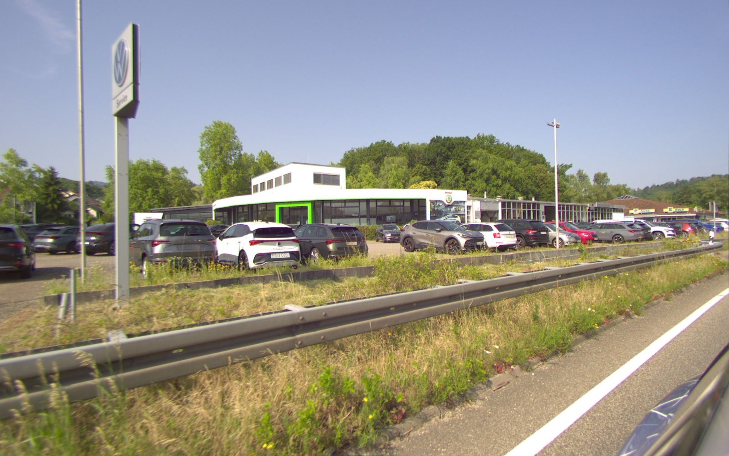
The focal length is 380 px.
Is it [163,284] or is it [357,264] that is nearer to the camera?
[163,284]

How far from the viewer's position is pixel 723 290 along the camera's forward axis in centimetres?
875

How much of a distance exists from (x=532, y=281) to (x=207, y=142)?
72.9 metres

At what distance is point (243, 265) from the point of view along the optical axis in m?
9.97

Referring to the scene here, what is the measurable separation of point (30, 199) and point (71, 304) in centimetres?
5472

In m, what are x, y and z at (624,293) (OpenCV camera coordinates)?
(4.54, 1.16, 6.47)

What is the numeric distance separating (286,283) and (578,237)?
19062mm

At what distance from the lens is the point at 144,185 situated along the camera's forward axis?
6059cm

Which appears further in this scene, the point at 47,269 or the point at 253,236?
the point at 47,269

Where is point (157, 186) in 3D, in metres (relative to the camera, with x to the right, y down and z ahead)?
(-31.84, -5.65, 59.26)

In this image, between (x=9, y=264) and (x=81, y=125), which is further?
(x=9, y=264)

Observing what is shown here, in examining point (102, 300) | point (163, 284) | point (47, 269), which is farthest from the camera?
point (47, 269)

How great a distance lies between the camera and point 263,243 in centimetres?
1111

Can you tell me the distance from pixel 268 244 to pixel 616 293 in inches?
337

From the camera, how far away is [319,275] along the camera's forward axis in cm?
1018

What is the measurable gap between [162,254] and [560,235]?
1713cm

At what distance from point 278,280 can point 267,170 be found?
6790cm

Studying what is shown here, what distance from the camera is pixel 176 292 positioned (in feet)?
25.8

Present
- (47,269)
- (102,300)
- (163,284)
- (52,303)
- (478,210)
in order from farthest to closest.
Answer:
(478,210), (47,269), (163,284), (102,300), (52,303)

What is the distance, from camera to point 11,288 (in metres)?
8.62

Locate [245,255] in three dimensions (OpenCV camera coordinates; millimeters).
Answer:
(-3377, 900, 11197)

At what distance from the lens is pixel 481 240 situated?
17182mm

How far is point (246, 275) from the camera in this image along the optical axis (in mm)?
9402
